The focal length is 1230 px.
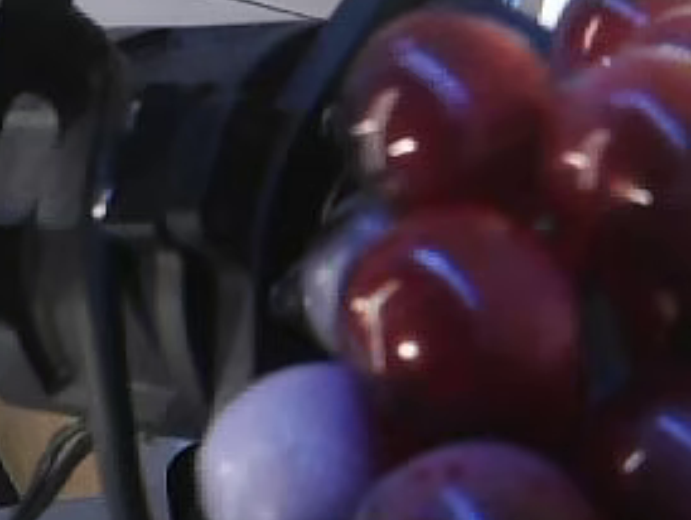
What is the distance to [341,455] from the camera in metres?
0.095

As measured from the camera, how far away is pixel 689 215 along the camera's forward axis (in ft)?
0.308

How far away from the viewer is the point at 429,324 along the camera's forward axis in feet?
0.299

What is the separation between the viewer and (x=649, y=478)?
9.2 centimetres

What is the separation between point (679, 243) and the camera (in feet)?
0.312

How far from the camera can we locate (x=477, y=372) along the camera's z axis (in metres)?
0.091
